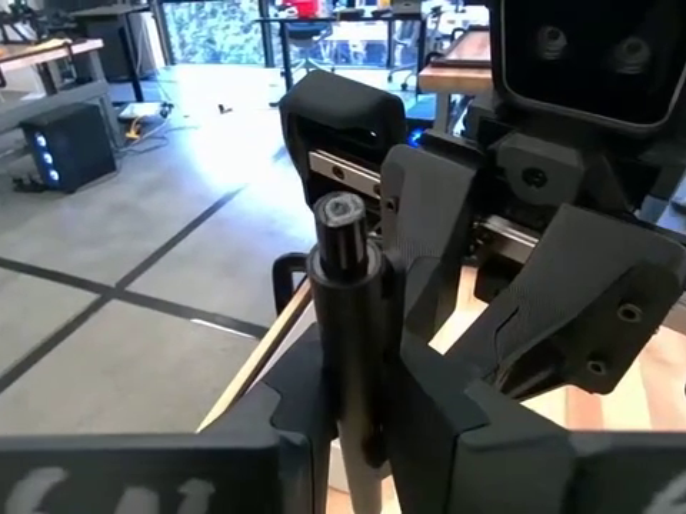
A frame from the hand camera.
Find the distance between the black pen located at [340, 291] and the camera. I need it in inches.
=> 2.7
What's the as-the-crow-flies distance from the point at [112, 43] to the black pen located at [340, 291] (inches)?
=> 181.9
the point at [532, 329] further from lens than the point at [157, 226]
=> No.
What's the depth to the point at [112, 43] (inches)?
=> 150.3
